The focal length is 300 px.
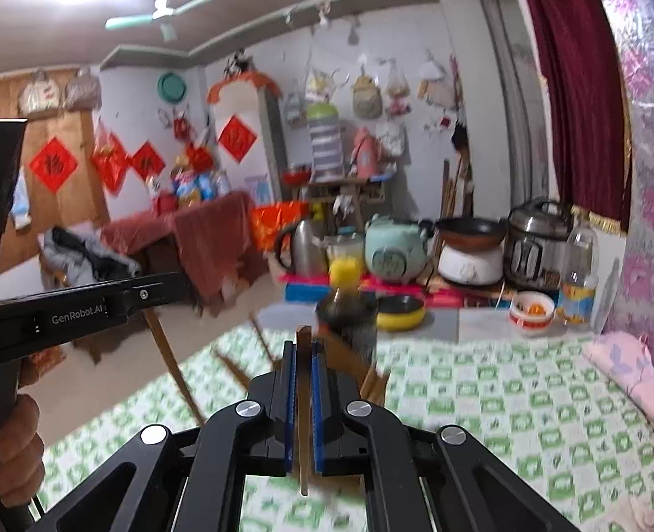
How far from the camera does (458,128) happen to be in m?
2.003

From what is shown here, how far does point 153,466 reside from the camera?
0.167ft

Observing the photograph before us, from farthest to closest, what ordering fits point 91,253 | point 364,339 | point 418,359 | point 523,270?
1. point 91,253
2. point 523,270
3. point 418,359
4. point 364,339

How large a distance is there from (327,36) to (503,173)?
6.060ft

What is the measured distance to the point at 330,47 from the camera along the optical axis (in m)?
2.138

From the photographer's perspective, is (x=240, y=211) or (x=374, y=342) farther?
(x=240, y=211)

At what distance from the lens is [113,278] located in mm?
1517

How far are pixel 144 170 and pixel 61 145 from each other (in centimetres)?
88.1

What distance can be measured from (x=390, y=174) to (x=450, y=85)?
90.0cm

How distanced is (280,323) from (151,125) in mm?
2603

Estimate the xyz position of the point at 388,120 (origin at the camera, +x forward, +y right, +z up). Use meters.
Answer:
(2.234, 0.511, 1.175)

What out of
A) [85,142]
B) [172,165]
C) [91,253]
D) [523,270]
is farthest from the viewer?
[172,165]

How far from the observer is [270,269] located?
2.336 metres

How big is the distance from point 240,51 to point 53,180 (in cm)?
197.2

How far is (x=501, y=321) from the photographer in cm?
67.6

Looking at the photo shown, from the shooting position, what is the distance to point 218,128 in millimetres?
2436

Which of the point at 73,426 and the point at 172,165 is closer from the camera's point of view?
the point at 73,426

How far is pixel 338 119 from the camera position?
211.5 centimetres

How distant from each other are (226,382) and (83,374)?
161.4cm

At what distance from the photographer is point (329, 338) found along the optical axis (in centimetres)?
32.3

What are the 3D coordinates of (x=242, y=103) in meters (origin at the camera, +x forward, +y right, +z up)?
(2.267, -0.699, 1.407)

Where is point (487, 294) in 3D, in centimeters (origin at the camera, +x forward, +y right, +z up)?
(85.4, 50.7, -8.7)

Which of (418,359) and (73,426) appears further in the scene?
(73,426)
